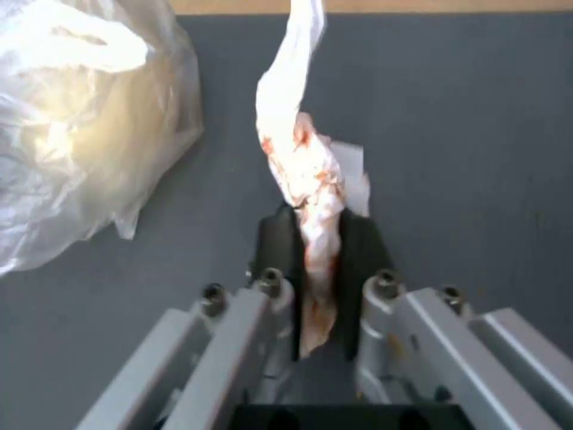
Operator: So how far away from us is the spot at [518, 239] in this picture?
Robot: 4.9in
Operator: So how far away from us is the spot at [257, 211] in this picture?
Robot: 5.7in
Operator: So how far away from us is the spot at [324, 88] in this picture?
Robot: 6.8in
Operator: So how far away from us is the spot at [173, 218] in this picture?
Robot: 5.8in
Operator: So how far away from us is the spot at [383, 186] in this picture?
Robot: 5.6in
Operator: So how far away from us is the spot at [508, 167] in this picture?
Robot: 5.5in
